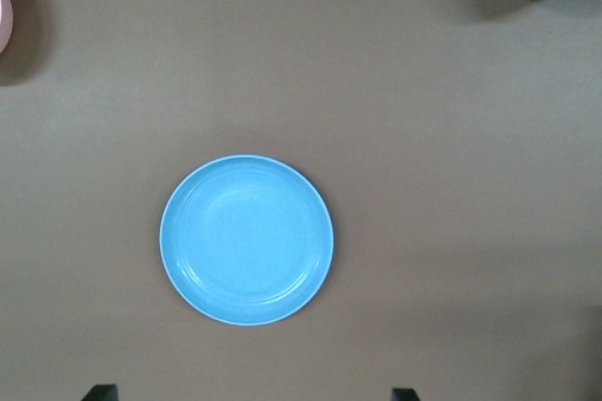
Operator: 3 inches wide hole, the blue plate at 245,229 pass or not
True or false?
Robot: False.
